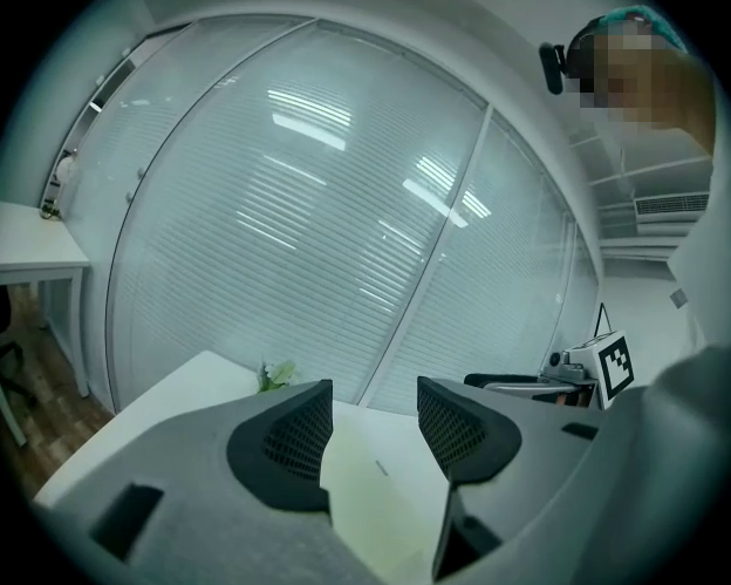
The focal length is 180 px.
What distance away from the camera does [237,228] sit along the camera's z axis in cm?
43.3

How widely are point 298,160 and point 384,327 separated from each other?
1.961ft

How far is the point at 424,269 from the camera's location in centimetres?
57.2

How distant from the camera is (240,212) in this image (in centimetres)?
43.0

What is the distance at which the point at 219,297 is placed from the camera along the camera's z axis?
439 mm

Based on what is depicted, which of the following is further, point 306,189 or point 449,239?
point 449,239

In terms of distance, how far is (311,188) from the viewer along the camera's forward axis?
47.1cm

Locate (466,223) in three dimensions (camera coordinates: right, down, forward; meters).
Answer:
(0.384, -0.264, 0.591)

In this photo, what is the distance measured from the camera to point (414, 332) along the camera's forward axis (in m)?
0.574

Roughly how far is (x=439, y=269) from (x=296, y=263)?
463 mm

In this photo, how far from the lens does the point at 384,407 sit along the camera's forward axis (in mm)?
564

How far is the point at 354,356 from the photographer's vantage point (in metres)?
0.549

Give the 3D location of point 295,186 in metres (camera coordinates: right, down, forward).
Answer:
(-0.207, -0.312, 0.460)

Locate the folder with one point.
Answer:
[384, 487]

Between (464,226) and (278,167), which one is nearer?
(278,167)

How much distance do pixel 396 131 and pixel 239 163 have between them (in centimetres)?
54.4

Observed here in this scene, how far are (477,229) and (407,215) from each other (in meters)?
0.308

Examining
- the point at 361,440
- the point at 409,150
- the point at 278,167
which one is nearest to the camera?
the point at 361,440
